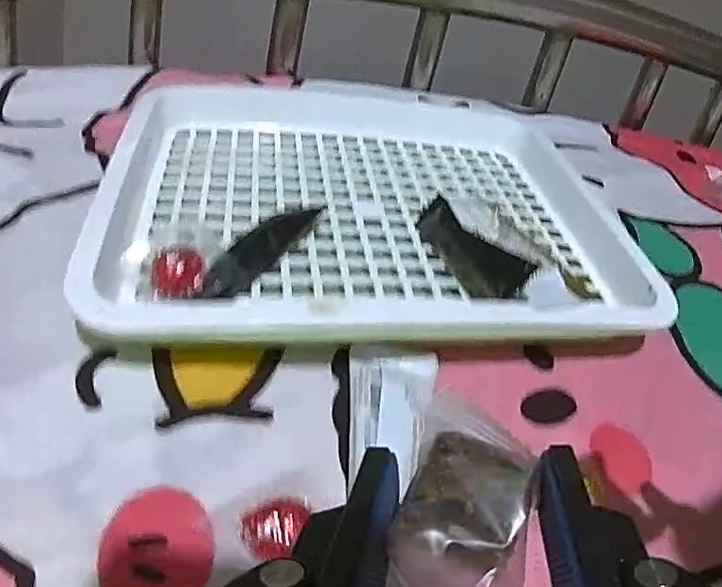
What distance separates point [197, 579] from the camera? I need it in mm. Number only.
183
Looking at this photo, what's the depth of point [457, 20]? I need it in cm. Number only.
150.4
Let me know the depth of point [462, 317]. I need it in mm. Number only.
252
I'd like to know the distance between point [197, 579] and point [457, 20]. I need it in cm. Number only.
161.6
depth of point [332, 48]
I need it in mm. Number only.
1513
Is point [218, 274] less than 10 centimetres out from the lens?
No
